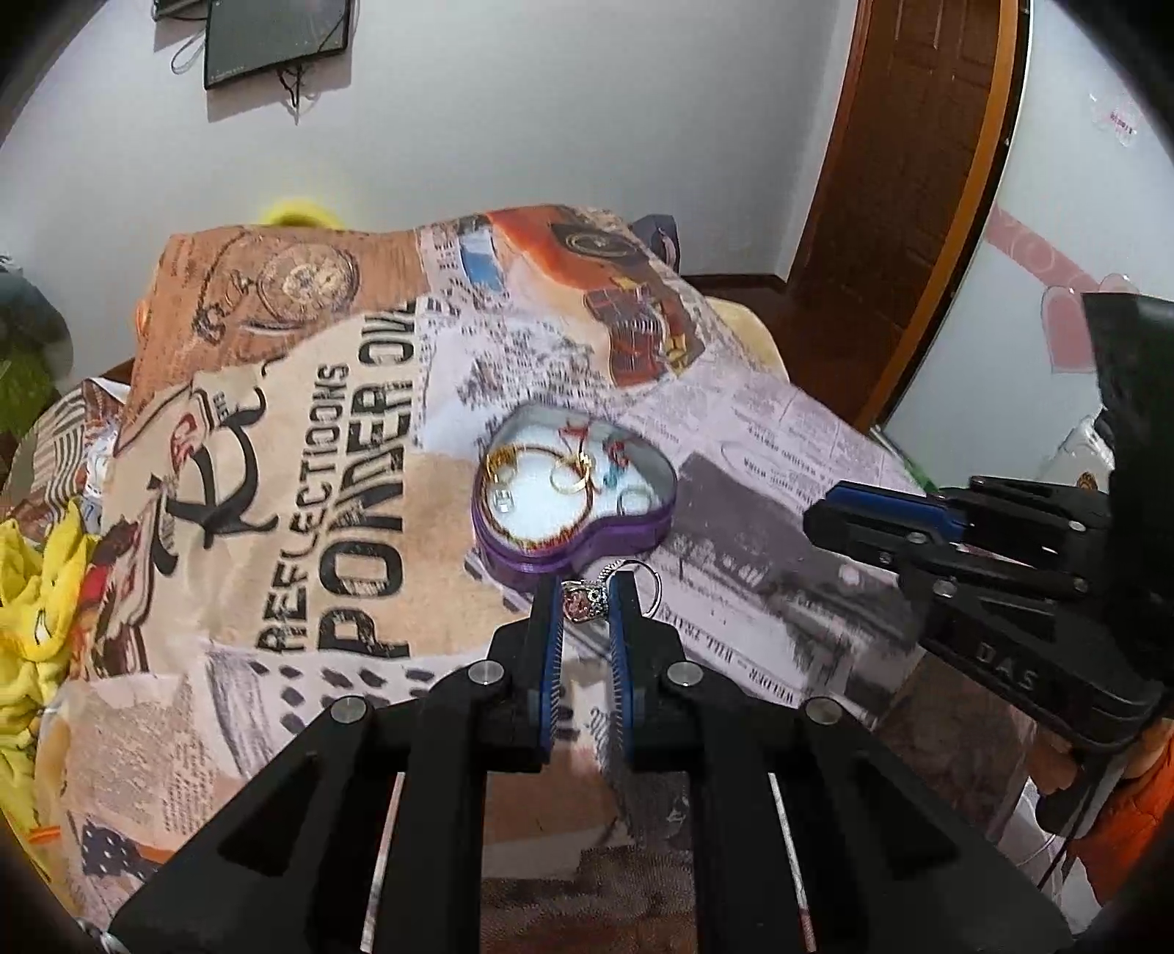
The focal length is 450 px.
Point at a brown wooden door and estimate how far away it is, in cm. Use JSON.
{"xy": [902, 191], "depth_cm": 118.7}
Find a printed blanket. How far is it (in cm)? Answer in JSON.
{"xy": [308, 456], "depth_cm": 23.3}
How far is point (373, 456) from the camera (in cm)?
23.8
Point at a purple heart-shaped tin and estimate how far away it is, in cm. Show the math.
Location: (577, 492)
Edge pixels: (474, 482), (669, 530)
Size in pixels = √((669 - 474)² + (530 - 482)²) = 201 px
Actual size ≈ 9.9 cm
Depth = focal length · actual size / size in pixels = 450 · 9.9 / 201 = 22.2 cm
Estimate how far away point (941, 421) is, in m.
0.929
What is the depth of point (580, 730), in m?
0.159
